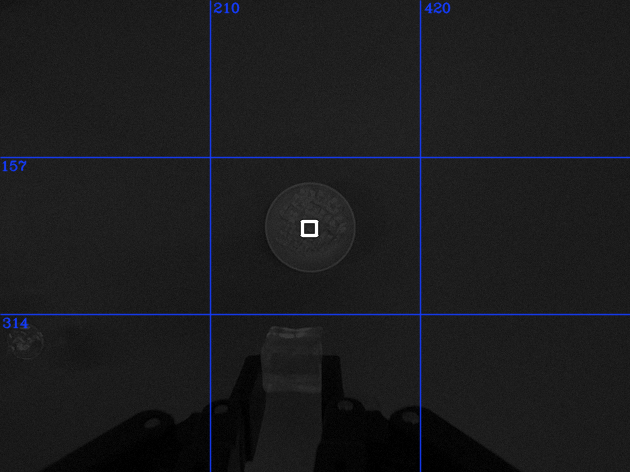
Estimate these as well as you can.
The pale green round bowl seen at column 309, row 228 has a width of 0.14 metres.
